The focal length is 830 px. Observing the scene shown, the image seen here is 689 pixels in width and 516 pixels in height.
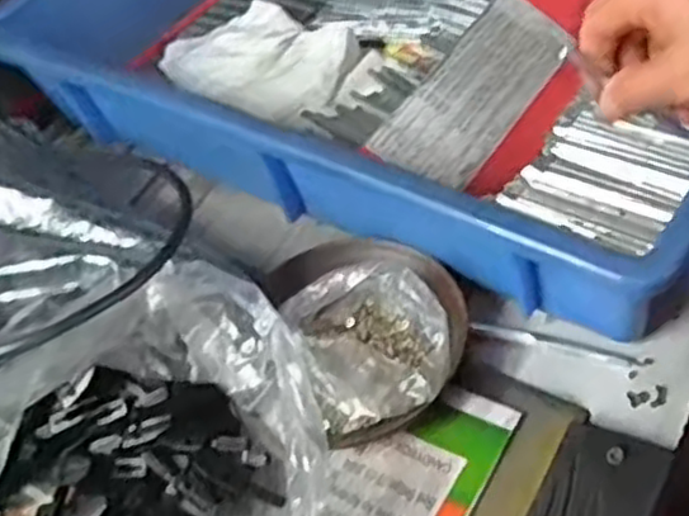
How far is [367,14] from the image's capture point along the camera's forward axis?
23.24 inches

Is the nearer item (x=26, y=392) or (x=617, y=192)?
(x=26, y=392)

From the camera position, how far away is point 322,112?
1.710 feet

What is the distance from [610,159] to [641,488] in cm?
18.8

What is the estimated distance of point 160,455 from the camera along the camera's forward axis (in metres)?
0.384

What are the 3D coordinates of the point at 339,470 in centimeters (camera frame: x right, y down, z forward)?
(-0.1, 9.7, 37.8)

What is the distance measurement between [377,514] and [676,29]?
0.240 m

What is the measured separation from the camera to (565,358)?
0.384m

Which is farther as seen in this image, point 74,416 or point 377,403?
point 74,416

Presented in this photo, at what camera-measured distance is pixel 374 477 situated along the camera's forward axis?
0.371 meters

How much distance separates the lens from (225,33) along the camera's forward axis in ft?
1.938

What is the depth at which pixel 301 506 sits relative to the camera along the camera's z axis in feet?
1.067

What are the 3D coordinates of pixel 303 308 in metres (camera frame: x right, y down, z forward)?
(-0.017, 0.024, 0.392)

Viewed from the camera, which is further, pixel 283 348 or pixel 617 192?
pixel 617 192

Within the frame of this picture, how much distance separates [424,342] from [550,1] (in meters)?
0.243

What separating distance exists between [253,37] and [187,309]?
0.249 metres

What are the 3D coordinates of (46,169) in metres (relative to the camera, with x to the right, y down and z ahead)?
(-0.152, -0.045, 0.481)

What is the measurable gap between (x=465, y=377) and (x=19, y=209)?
0.240 metres

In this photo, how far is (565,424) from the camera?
0.361 metres

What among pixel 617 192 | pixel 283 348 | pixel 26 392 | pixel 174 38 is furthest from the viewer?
pixel 174 38

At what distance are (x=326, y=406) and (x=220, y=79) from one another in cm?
26.6

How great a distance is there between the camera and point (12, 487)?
1.314 ft

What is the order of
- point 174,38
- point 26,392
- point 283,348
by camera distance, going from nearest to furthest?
point 26,392 < point 283,348 < point 174,38
